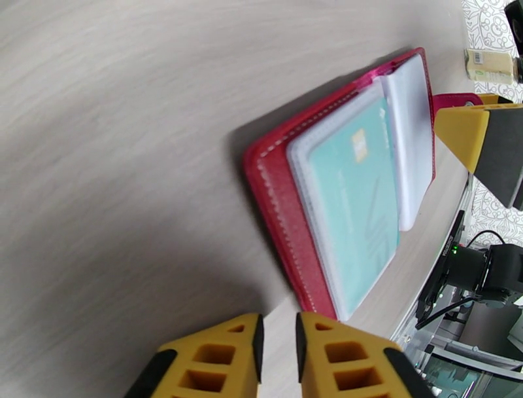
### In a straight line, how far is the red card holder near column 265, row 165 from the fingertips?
approx 6.0 centimeters

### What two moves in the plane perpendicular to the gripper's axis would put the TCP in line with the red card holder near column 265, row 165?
left 0.3 centimeters, up 5.9 centimeters

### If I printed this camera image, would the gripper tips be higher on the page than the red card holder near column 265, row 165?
no

